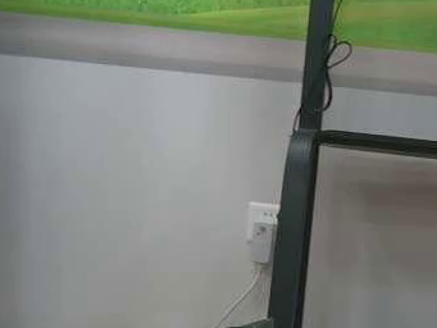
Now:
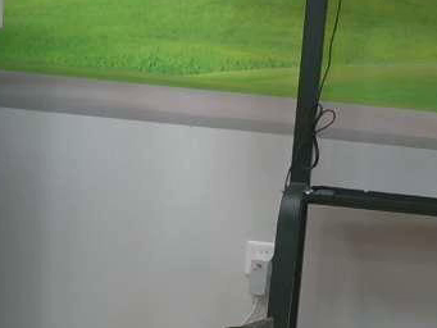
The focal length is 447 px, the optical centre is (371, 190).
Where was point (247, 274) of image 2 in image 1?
[249, 240]
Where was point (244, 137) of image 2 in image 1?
[246, 85]
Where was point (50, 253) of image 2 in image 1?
[29, 216]
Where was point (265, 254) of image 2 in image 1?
[270, 216]
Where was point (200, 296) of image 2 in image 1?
[196, 265]
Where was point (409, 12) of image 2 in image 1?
out of view
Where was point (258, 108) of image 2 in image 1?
[262, 51]
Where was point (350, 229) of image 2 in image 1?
[365, 190]
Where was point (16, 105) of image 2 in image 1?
out of view
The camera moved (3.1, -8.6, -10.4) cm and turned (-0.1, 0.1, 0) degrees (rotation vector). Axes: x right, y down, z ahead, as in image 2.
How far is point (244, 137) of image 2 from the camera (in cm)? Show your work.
Match in image 1: (246, 85)
Lens distortion: small
Without the rotation = (246, 85) rotated by (0.1, -0.1, 0) degrees = (245, 84)
Shift in y = 84 - 137 = -53 px
Pixels from centre = 84 - 190 = -106 px
Depth = (focal length * move down - pixels from centre * move ahead) / shift = (447 * (-8.6) - (-106) * (-10.4)) / (-53) = (-3844.2 - 1102.4) / (-53) = -4946.6 / (-53) = 93.3 cm
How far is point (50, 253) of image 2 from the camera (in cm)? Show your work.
Match in image 1: (29, 216)
Lens distortion: too large to triangulate
Estimated depth ~ 95.0 cm
